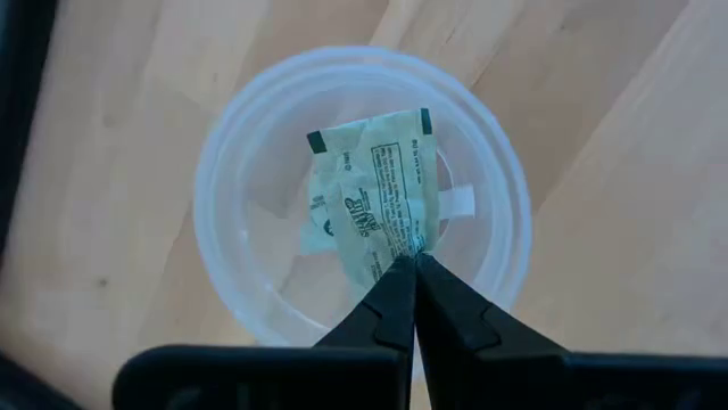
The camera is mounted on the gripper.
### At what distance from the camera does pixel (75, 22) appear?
Estimated at 174 mm.

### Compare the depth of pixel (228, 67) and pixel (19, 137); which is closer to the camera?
Pixel (228, 67) sits closer.

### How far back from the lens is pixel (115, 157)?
That's 185 mm.

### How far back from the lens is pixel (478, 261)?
The depth is 155 mm.

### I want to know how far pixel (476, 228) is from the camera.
Approximately 154 mm.

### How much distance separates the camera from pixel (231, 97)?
Maybe 165 mm.

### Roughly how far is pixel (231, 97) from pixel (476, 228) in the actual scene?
approx 122 mm

